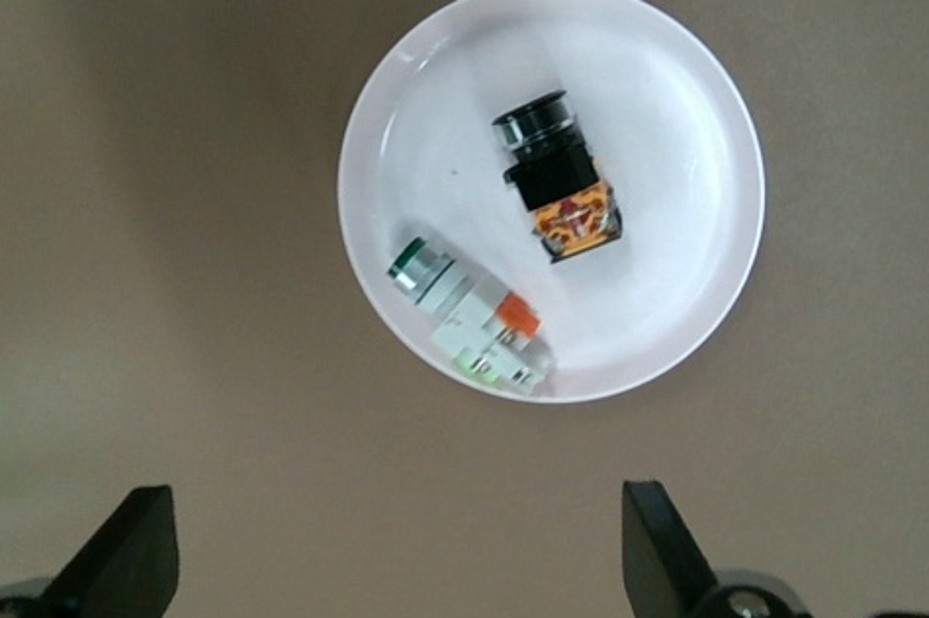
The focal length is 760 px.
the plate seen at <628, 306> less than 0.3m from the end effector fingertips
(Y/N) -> Y
